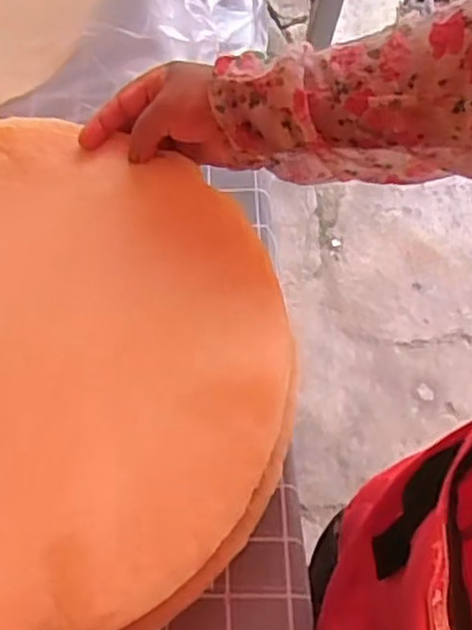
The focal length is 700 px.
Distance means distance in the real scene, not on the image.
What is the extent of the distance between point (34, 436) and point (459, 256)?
3.746ft

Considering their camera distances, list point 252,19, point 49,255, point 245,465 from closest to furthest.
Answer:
point 245,465
point 49,255
point 252,19

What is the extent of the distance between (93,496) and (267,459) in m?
0.108

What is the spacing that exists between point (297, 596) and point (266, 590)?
0.020 m

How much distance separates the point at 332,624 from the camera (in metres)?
0.657

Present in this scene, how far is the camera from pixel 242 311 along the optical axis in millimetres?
469

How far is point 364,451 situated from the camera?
123.9 cm

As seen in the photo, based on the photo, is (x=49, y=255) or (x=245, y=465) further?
(x=49, y=255)

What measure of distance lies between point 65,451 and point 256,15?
42.5 cm

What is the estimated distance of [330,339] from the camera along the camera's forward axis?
52.21 inches

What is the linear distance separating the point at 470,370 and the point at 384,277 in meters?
0.234

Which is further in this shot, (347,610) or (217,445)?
(347,610)

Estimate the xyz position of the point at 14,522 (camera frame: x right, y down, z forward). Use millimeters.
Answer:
(-135, 126, 415)

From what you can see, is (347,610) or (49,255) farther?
(347,610)

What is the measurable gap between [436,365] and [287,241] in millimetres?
357

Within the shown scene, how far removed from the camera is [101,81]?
0.592 m

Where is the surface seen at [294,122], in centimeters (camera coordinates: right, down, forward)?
(3.6, -12.5, 45.2)

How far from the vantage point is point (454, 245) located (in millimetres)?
1417

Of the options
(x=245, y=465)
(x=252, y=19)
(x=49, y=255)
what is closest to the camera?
(x=245, y=465)

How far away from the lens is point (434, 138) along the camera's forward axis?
16.89 inches

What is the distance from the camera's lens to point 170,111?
0.472 m

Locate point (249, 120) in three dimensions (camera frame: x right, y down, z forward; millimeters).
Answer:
(8, -129, 462)

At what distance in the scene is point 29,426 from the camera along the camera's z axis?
45.0 cm
